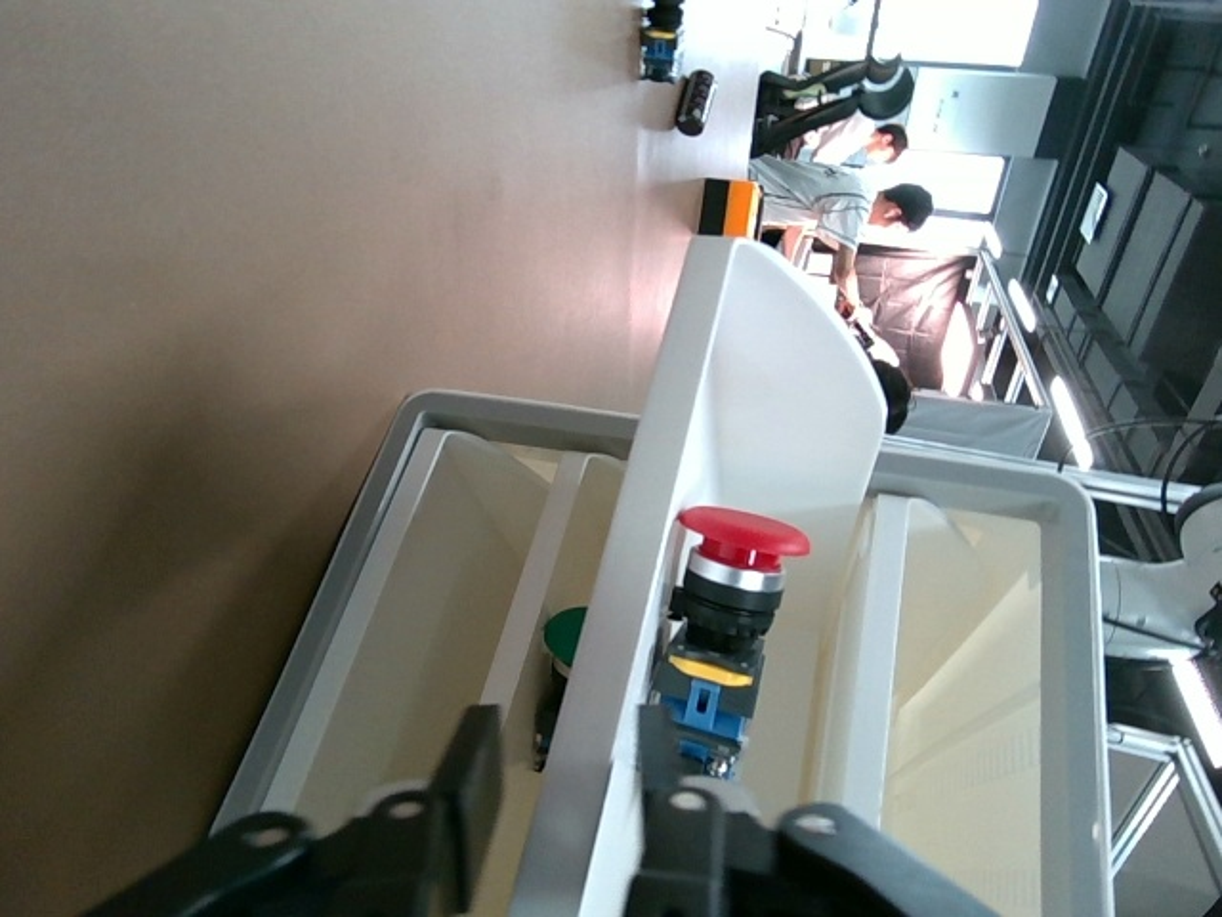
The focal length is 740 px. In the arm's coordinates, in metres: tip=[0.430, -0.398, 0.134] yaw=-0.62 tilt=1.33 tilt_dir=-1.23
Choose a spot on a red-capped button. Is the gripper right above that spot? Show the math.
Red-capped button: pixel (739, 539)
Going straight down, the gripper lands at: (79, 612)
Offset right in the picture ≈ 0.068 m
Offset up in the picture ≈ 0.007 m
Picture right, in the arm's axes = (cos(yaw), sin(yaw)) = (cos(-0.62), sin(-0.62)) = (0.814, -0.581)
Picture up, in the arm's axes = (-sin(yaw), cos(yaw)) = (0.581, 0.814)
Move = offset right × picture right + offset up × picture up = 0.068 × (0.814, -0.581) + 0.007 × (0.581, 0.814) = (0.059, -0.034) m
New position = tip + move = (0.430, -0.398) + (0.059, -0.034) = (0.489, -0.432) m
Length of the move = √(0.059² + (-0.034)²) = 0.068 m
Lined up (within 0.02 m)? 0.068 ≥ 0.02, so no
